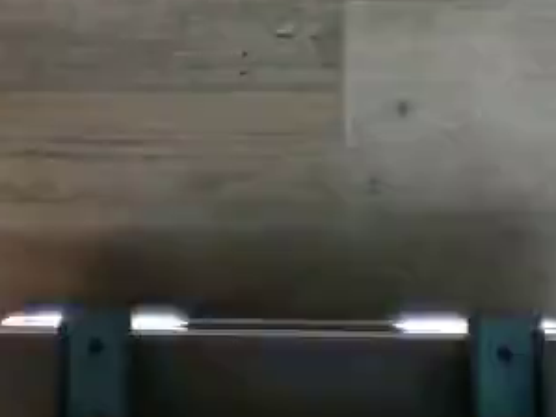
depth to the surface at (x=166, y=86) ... 39.1 in
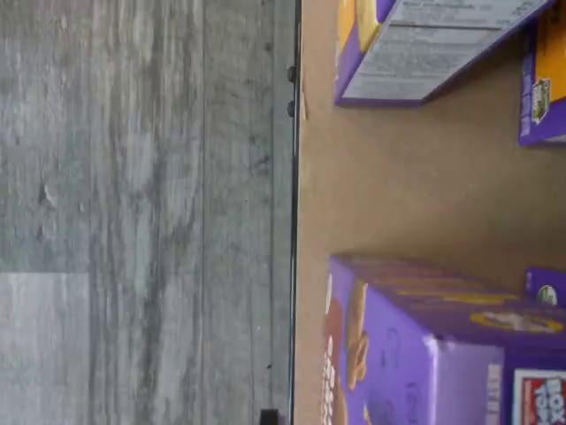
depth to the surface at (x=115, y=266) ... 14.4 in
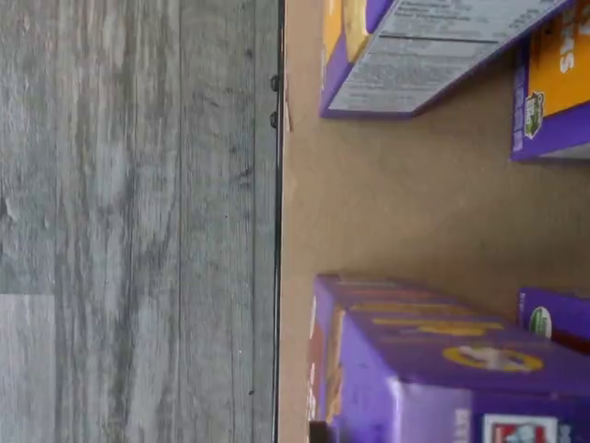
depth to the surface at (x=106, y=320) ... 13.9 in
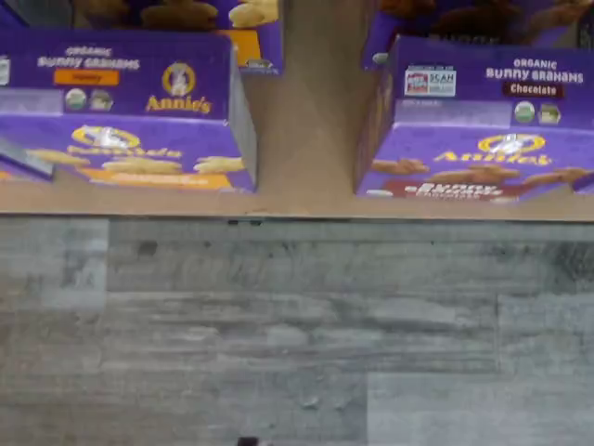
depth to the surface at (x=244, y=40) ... 16.5 in
